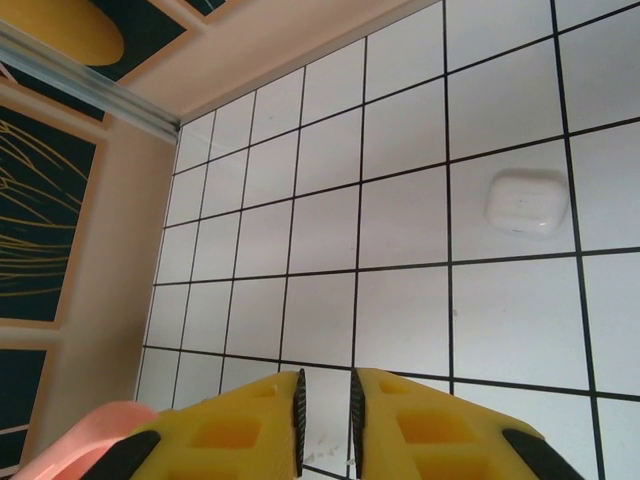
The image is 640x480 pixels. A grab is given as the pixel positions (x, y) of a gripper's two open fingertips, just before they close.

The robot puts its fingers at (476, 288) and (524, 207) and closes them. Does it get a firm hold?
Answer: No

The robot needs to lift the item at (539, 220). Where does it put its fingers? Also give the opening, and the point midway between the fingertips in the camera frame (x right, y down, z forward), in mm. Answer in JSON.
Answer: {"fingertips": [[514, 245], [538, 167]], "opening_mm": 68, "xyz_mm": [171, -31, 324]}

